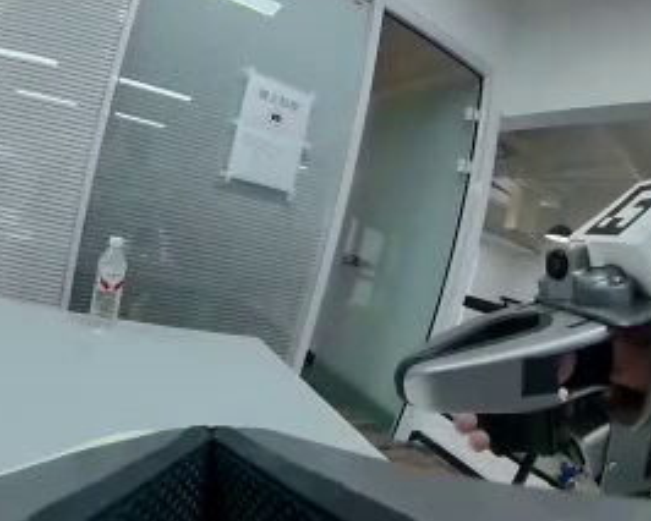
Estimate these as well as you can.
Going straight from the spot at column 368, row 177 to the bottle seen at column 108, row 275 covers 2.20 metres.
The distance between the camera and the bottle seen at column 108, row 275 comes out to 0.70 metres.
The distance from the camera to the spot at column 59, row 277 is 1.11 metres.
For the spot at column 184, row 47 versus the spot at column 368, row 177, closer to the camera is the spot at column 184, row 47.
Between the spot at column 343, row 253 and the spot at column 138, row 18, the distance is 2.05 metres.
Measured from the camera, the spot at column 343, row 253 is 2.78 metres away.
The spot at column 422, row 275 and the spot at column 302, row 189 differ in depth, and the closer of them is the spot at column 302, row 189.
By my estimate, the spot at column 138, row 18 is 1.11 metres from the camera.
